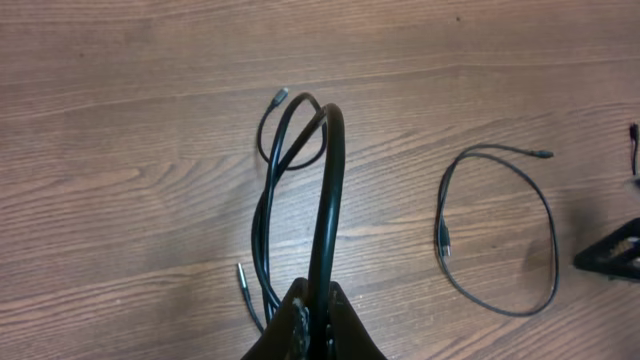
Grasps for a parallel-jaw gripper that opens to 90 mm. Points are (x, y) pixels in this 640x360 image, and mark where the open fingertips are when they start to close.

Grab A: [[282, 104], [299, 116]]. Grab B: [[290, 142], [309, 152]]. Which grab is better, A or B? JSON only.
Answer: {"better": "A", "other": "misses"}

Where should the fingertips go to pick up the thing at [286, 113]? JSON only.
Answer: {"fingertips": [[277, 108], [299, 121]]}

